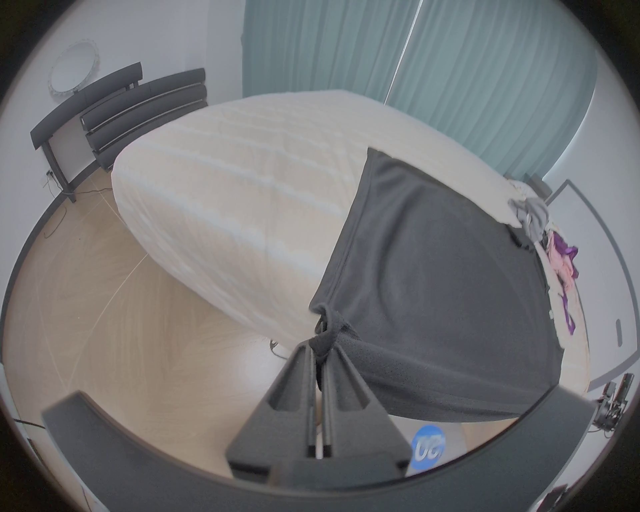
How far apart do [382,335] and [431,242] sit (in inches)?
5.72

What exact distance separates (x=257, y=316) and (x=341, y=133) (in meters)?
0.414

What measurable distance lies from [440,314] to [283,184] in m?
0.229

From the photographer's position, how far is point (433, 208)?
0.243 m

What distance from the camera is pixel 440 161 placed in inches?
16.56

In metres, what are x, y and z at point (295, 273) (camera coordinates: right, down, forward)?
(-0.023, 0.016, 0.161)

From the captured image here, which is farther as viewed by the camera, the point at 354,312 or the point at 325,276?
the point at 325,276

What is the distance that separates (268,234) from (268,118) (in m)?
0.351

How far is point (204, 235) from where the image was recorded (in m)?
0.173

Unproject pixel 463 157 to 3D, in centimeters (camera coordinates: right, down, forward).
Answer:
(70.3, -48.6, 61.6)

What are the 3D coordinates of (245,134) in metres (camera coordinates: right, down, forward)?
(-0.138, -0.228, 0.266)

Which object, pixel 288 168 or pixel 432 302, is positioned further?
pixel 288 168

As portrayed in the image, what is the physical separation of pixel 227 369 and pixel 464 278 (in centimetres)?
58.8

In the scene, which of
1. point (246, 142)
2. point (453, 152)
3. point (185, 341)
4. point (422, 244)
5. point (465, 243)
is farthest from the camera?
point (453, 152)

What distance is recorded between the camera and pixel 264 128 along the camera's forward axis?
0.960ft

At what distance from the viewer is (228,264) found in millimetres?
181

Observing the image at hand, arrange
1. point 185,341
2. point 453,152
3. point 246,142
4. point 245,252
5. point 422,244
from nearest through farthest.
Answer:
point 245,252, point 422,244, point 246,142, point 185,341, point 453,152

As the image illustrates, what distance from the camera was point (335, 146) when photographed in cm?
29.6

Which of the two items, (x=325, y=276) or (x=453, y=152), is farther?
(x=453, y=152)

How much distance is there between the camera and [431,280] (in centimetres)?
16.3

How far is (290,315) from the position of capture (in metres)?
0.198

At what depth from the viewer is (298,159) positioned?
0.243m

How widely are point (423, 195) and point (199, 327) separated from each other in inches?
26.49
